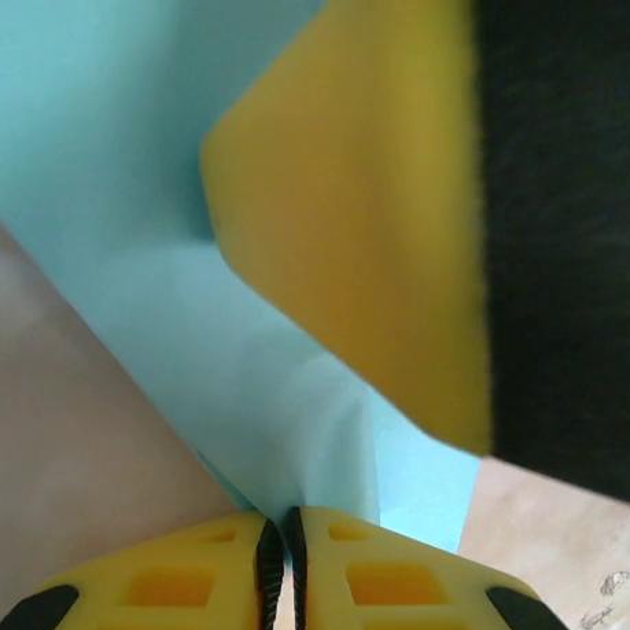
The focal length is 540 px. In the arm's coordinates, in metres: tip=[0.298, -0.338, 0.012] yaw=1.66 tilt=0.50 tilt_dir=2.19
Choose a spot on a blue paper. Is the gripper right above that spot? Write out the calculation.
Blue paper: pixel (73, 109)
Going straight down, the gripper lands at: (281, 531)
Gap right in the picture ≈ -0.029 m
Gap up in the picture ≈ 0.066 m
Picture right, in the arm's axes = (cos(yaw), sin(yaw)) = (cos(1.66), sin(1.66)) = (-0.089, 0.996)
Picture up, in the arm's axes = (-sin(yaw), cos(yaw)) = (-0.996, -0.089)
Move = gap right × picture right + gap up × picture up = -0.029 × (-0.089, 0.996) + 0.066 × (-0.996, -0.089) = (-0.063, -0.035) m
New position = tip + move = (0.298, -0.338) + (-0.063, -0.035) = (0.235, -0.373) m
Length of the move = √((-0.063)² + (-0.035)²) = 0.072 m
Lined up (within 0.02 m)? 0.072 ≥ 0.02, so no
